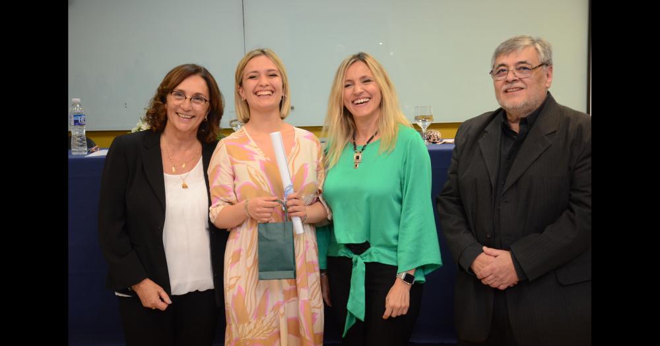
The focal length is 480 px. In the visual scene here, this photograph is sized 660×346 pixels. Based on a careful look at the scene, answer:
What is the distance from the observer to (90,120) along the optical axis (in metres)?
5.54

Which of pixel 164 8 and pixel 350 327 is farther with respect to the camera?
pixel 164 8

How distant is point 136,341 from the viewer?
1.95 meters

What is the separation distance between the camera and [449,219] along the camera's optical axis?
6.24 feet

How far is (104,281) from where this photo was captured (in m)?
2.59

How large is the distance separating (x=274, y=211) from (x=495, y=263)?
872mm

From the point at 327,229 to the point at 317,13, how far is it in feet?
12.3

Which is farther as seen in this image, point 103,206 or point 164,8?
point 164,8

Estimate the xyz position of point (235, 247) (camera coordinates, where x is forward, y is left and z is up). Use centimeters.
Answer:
(194, 38, -30)

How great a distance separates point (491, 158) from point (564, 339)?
68 cm

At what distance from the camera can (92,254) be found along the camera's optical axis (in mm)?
2574

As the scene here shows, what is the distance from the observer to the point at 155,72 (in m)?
5.43

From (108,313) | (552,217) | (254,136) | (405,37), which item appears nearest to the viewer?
(552,217)

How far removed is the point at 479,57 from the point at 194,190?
410 cm

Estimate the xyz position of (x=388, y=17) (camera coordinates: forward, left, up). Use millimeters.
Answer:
(5191, -634, 1690)

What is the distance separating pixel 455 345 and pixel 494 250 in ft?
3.59

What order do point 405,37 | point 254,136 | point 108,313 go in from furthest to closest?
point 405,37, point 108,313, point 254,136

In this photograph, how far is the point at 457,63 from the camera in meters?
5.22

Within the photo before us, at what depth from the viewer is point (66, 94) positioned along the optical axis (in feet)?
4.16

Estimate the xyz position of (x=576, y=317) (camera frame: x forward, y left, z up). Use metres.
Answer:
(1.66, -0.86, -0.50)

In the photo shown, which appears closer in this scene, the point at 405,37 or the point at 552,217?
the point at 552,217

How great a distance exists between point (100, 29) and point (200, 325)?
460cm

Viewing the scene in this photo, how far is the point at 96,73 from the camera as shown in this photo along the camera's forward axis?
548 centimetres
